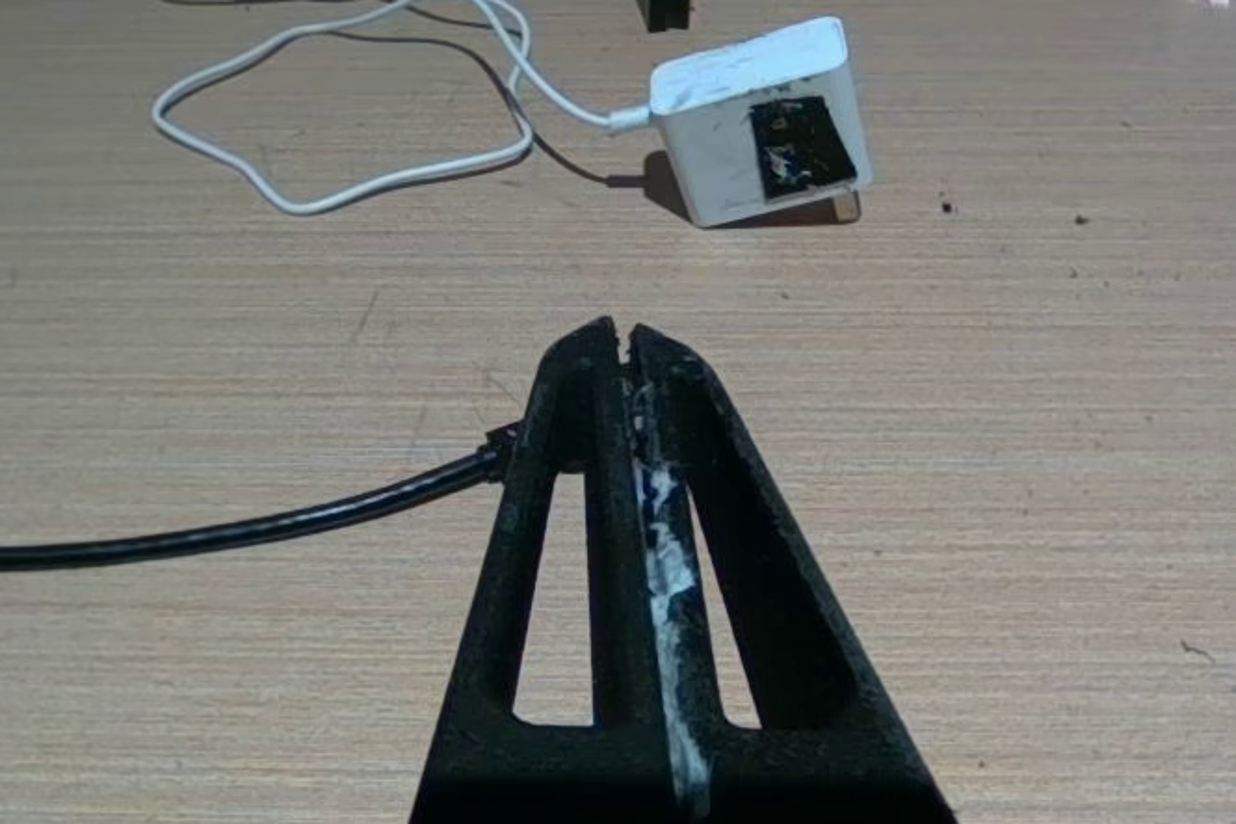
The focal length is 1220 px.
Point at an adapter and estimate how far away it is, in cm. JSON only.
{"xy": [751, 99], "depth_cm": 36.0}
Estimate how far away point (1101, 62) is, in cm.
46.1
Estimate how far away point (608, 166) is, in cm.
42.2
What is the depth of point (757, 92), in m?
0.358
